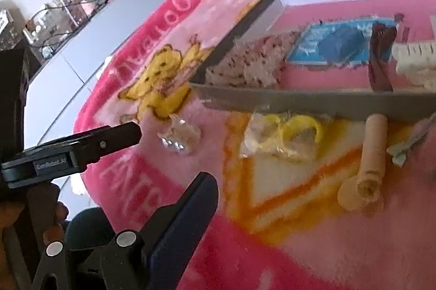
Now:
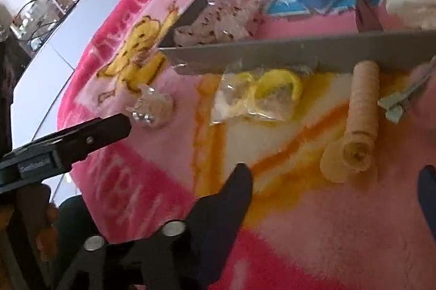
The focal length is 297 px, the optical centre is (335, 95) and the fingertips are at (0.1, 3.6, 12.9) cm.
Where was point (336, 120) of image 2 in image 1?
[350, 161]
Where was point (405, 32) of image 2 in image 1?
[410, 93]
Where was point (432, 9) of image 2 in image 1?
[434, 71]
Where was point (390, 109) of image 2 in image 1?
[396, 156]
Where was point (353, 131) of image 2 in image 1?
[366, 171]
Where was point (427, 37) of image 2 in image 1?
[427, 98]
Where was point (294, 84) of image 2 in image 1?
[317, 130]
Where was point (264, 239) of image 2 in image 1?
[288, 254]
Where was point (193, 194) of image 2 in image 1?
[222, 217]
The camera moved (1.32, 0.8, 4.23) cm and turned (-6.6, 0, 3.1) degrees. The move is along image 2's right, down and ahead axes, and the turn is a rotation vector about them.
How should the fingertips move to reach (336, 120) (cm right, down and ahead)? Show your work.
In image 1: (350, 161)
Lens distortion: too large to triangulate
Estimated depth: about 18.4 cm
Right of the camera = (x - centre x) * depth / focal length = (336 - 335) * 18.4 / 297 = 0.1 cm
Down from the camera = (y - centre y) * depth / focal length = (120 - 95) * 18.4 / 297 = 1.5 cm
Offset = (right, down, depth) - fingertips = (0.1, 1.5, 18.4) - (0.1, 3.6, 12.9) = (0.0, -2.1, 5.5) cm
Between the fingers? no
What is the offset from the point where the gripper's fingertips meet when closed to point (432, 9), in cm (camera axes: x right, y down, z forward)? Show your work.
In image 1: (434, 71)
Lens distortion: too large to triangulate
Estimated depth: about 19.1 cm
Right of the camera: about 6.7 cm
Down from the camera: about -6.0 cm
Offset = (right, down, depth) - fingertips = (6.7, -6.0, 19.1) - (0.1, 3.6, 12.9) = (6.6, -9.6, 6.2) cm
Between the fingers? no
